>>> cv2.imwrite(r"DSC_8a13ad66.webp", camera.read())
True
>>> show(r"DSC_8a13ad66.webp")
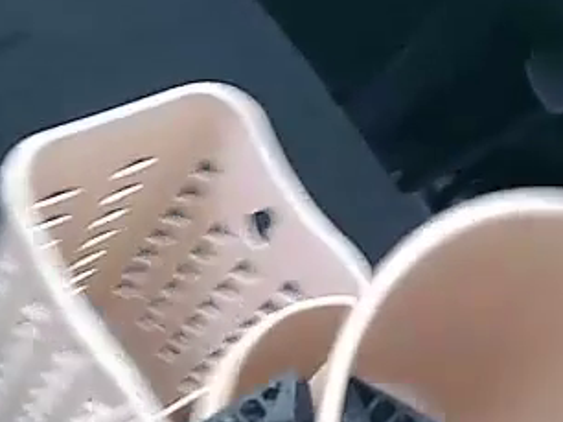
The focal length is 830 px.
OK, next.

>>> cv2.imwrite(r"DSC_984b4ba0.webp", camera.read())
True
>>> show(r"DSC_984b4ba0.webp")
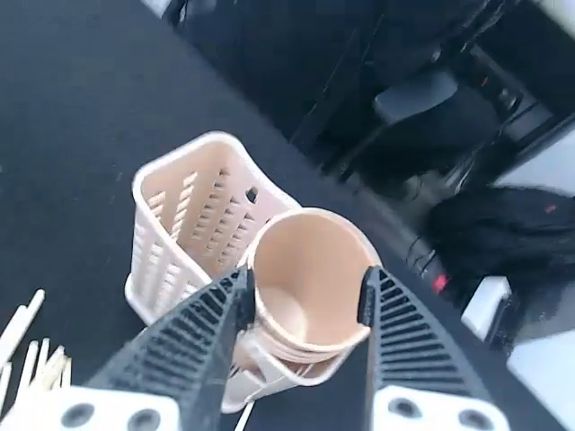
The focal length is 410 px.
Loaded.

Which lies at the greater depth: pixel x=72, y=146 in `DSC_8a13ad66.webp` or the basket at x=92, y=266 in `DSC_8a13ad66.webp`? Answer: The basket at x=92, y=266 in `DSC_8a13ad66.webp` is the farther one.
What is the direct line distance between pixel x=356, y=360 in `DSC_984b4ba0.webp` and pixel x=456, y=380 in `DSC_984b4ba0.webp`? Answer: They're about 30.7 cm apart.
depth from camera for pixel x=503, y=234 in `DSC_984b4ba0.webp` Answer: Looks like 113.8 cm.
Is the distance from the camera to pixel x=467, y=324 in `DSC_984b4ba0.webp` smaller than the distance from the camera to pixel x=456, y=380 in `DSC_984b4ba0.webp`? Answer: Nope
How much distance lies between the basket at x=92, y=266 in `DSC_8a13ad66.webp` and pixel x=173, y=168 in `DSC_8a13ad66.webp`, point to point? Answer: About 5.8 cm.
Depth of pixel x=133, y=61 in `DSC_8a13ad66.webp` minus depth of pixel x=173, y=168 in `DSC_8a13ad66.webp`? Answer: Around 13.6 cm, I think.
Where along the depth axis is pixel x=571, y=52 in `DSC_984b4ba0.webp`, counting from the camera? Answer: Roughly 116.7 cm from the viewpoint.
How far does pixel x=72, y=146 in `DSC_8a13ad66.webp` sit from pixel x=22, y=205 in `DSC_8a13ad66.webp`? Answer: Roughly 2.6 cm.
